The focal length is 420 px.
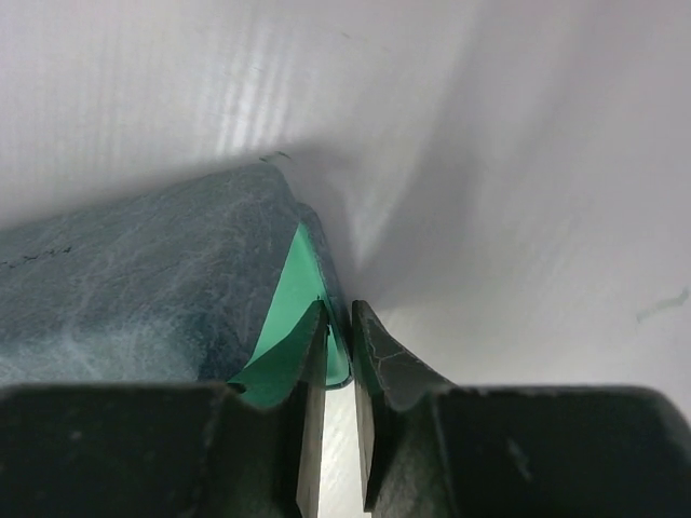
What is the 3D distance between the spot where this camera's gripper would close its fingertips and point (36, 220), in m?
0.120

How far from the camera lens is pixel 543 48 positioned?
4.44 inches

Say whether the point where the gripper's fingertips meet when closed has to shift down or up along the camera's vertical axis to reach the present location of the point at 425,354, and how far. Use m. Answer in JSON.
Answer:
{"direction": "down", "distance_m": 0.019}

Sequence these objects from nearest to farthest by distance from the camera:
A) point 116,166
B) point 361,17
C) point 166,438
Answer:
point 166,438, point 361,17, point 116,166

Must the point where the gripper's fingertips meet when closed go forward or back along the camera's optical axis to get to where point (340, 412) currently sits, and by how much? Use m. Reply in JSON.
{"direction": "forward", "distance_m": 0.027}

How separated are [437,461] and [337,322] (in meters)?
0.112

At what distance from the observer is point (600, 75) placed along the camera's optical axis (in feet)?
0.372

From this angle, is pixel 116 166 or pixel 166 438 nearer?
pixel 166 438

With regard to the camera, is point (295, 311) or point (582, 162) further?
point (295, 311)

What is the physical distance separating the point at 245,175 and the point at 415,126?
54 mm

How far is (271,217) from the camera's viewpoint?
116 millimetres

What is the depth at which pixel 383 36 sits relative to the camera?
117 millimetres

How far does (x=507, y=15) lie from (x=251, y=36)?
0.071m

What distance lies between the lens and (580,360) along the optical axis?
15.0cm

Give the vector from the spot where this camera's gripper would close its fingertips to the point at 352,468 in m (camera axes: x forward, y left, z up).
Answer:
(0.040, -0.005, -0.077)

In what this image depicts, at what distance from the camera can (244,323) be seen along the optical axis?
0.305 feet

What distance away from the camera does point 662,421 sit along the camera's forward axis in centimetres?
3.3

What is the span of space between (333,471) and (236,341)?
13.0cm

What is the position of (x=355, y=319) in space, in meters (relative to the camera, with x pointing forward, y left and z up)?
(0.132, -0.003, -0.019)

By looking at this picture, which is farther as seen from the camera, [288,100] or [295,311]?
[295,311]

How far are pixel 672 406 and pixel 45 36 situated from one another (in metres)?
0.173

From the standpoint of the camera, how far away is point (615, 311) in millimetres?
141

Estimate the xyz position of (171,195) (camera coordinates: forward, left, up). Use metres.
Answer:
(0.138, 0.057, 0.021)

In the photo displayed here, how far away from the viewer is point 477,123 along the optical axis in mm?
123

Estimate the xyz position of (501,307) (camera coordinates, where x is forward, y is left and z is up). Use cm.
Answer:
(14.6, -5.4, -1.6)

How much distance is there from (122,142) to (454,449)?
146mm

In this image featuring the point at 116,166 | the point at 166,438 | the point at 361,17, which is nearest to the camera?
the point at 166,438
